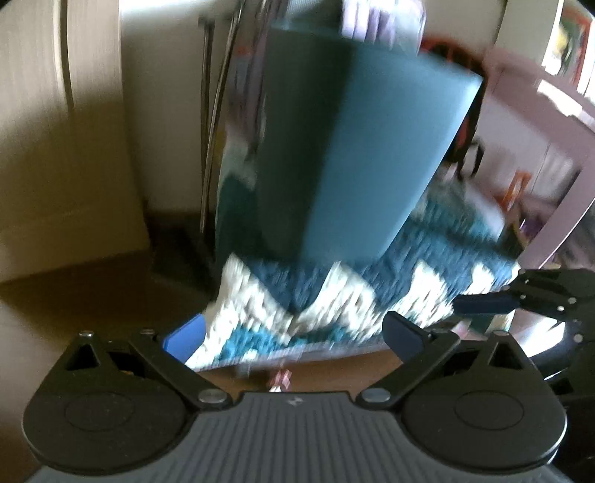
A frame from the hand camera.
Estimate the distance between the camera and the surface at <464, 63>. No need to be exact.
Its depth is about 51 cm.
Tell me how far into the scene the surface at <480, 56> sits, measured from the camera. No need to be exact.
I'd say 54 cm.
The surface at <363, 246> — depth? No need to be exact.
It's 37 cm away.
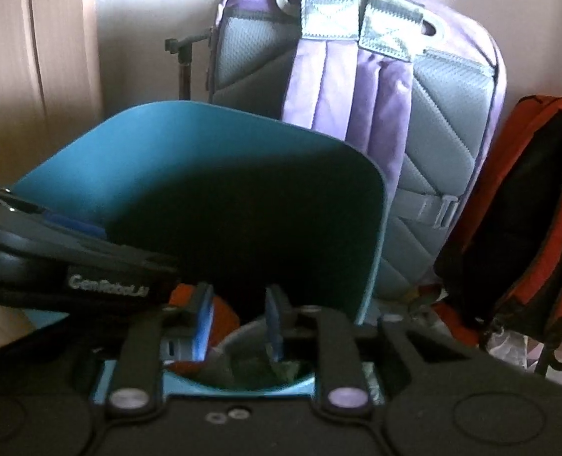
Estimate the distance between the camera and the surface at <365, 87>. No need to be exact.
Its depth is about 30 cm.
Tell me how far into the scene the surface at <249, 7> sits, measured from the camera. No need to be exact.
I'd say 30 cm.
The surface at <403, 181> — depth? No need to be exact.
It's 37 cm away.
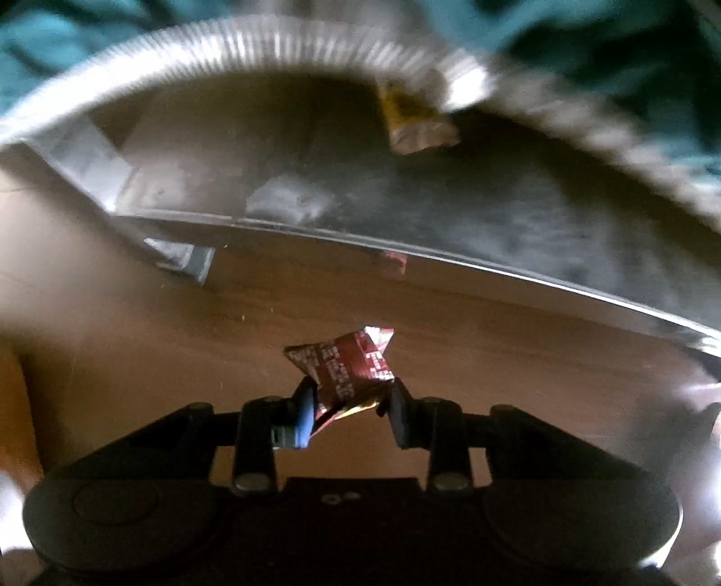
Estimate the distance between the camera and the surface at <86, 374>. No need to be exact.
Its depth is about 25 cm.
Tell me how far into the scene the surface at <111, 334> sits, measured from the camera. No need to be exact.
I'd say 25 cm.
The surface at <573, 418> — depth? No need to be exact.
It's 21 cm away.
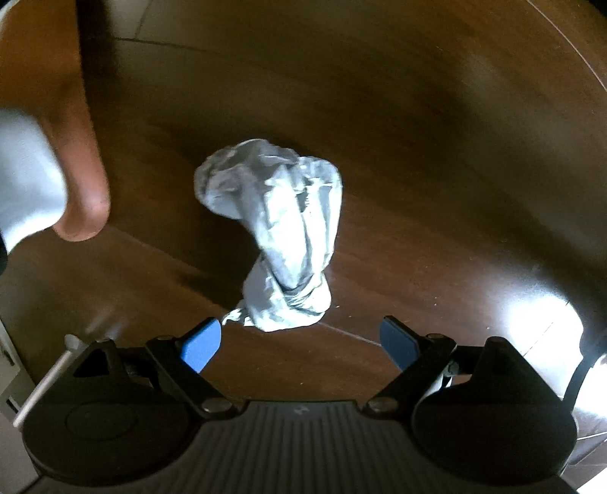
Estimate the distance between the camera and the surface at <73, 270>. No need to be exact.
Its depth is about 21 cm.
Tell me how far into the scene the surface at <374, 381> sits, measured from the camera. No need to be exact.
I'd say 24 cm.
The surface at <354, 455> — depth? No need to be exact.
It's 4 cm away.
